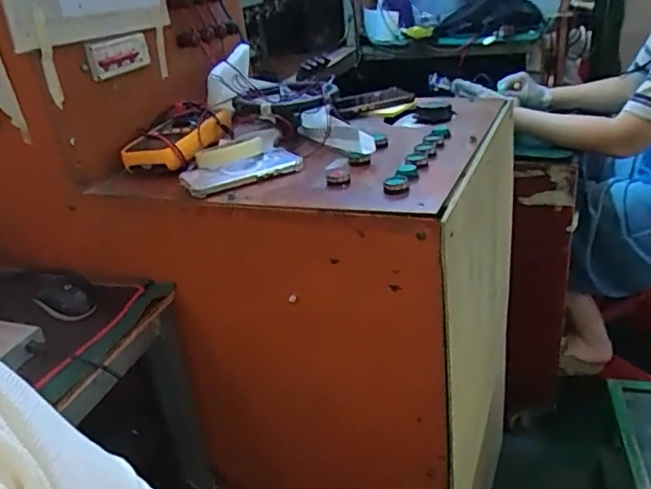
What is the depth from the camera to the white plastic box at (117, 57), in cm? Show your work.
Edge pixels: (87, 63), (149, 50)
Physical size across the line of sight: about 8.9 cm
Size in pixels = sqrt((149 - 87)^2 + (63 - 50)^2) = 63 px
Focal length: about 570 px
Depth = focal length * physical size / size in pixels = 570 * 8.9 / 63 = 80.5 cm
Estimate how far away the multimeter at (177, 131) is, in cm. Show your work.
Edge pixels: (127, 171), (210, 109)
Physical size across the line of sight: about 15.4 cm
Size in pixels = sqrt((210 - 127)^2 + (171 - 109)^2) = 104 px
Depth = focal length * physical size / size in pixels = 570 * 15.4 / 104 = 84.4 cm
